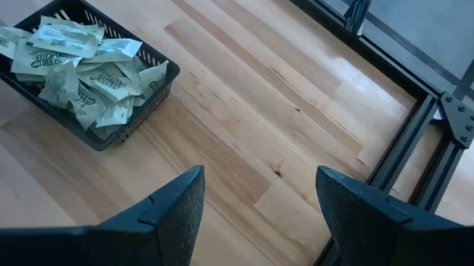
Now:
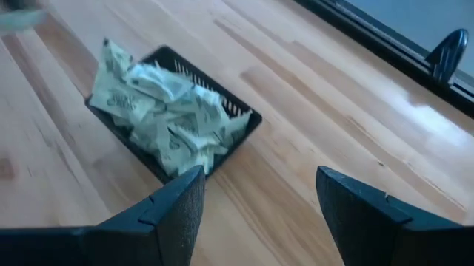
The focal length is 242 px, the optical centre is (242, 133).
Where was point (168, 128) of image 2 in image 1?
[82, 82]
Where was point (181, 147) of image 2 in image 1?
[96, 101]
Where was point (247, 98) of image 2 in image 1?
[172, 52]
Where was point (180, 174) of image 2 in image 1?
[98, 127]
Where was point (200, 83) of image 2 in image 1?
[115, 36]
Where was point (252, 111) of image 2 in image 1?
[169, 61]
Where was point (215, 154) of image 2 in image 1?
[135, 106]
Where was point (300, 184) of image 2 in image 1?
[224, 132]
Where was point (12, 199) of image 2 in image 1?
out of view
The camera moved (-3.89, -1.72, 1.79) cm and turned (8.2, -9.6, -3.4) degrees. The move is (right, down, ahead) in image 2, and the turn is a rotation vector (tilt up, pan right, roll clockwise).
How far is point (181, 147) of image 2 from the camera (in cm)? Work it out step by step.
In image 1: (96, 101)
Lens distortion: small
Without the rotation = (96, 101) rotated by (-8.2, 9.6, 3.4) degrees = (149, 130)
Shift in x = 149 - 181 = -32 px
Pixels from centre = 149 - 242 = -93 px
Depth = (focal length * move right - pixels from centre * move ahead) / shift = (242 * (-3.89) - (-93) * 1.79) / (-32) = (-941.38 - (-166.47)) / (-32) = -774.91 / (-32) = 24.2 cm
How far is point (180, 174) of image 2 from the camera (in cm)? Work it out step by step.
In image 1: (98, 127)
Lens distortion: small
Without the rotation = (98, 127) rotated by (-8.2, 9.6, 3.4) degrees = (147, 154)
Shift in x = 147 - 180 = -33 px
Pixels from centre = 147 - 242 = -95 px
Depth = (focal length * move right - pixels from centre * move ahead) / shift = (242 * (-3.89) - (-95) * 1.79) / (-33) = (-941.38 - (-170.05)) / (-33) = -771.33 / (-33) = 23.4 cm
